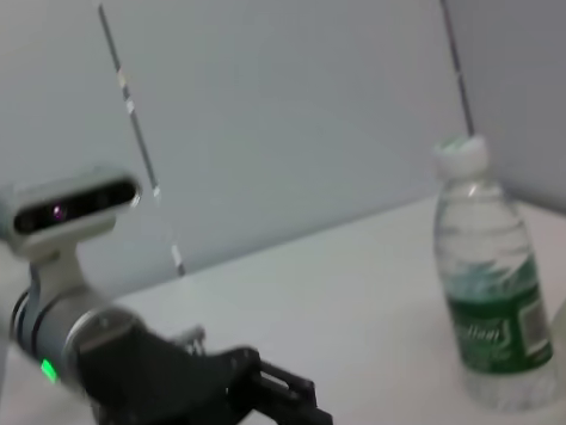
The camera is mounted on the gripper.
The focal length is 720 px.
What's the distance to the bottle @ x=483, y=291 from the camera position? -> Roughly 448 millimeters from the viewpoint.
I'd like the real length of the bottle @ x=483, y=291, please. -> About 177 millimeters.
